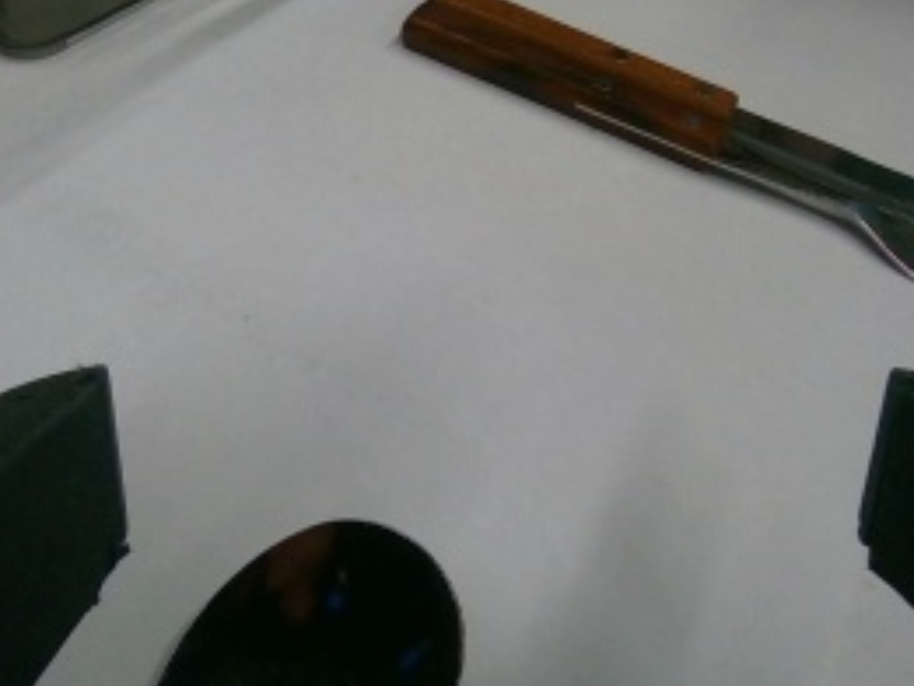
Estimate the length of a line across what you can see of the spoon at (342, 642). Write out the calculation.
Real span ≈ 4.0 cm
Endpoints: (180, 642), (460, 642)
Span in pixels = 460 - 180 = 280 px
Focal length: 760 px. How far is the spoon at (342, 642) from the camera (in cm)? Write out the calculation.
Distance from the camera = focal length * real span / span in pixels = 760 * 4.0 / 280 = 10.9 cm
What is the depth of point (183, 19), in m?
0.226
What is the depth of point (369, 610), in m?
0.108
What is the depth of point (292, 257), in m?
0.173
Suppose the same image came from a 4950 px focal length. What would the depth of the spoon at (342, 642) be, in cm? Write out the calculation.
Distance from the camera = focal length * real span / span in pixels = 4950 * 4.0 / 280 = 70.7 cm
